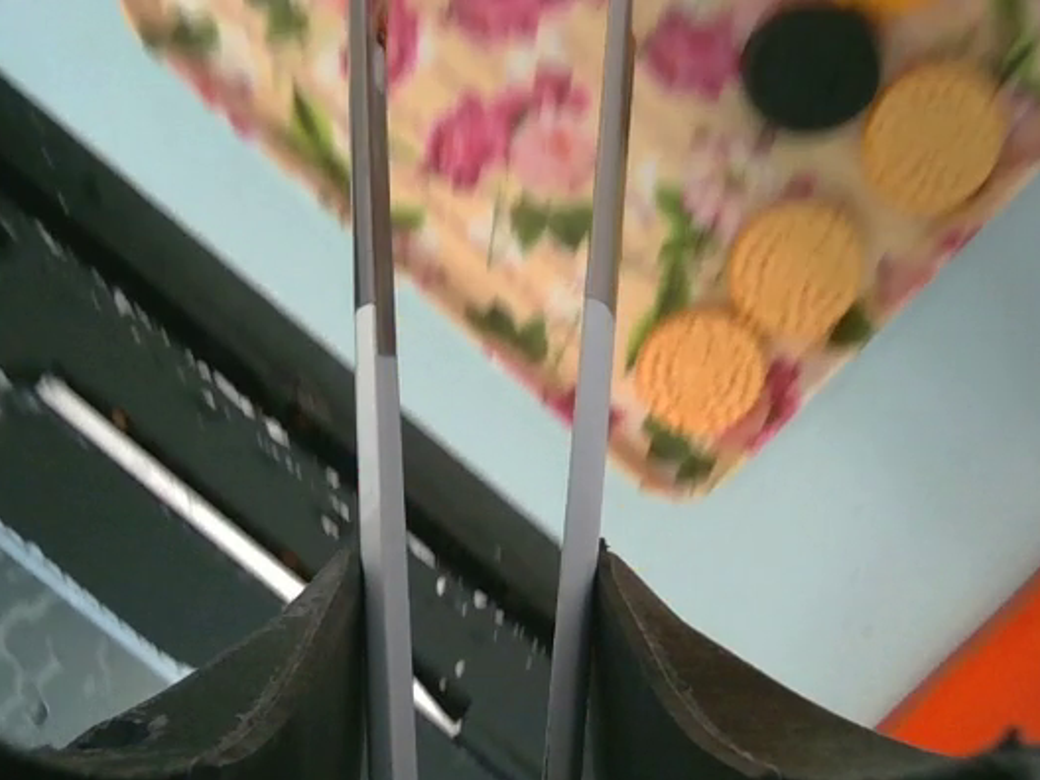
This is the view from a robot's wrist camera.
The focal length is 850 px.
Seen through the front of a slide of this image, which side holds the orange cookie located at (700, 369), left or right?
Right
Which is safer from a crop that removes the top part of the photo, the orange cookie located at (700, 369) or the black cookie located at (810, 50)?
The orange cookie
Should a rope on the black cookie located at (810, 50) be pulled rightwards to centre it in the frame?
No
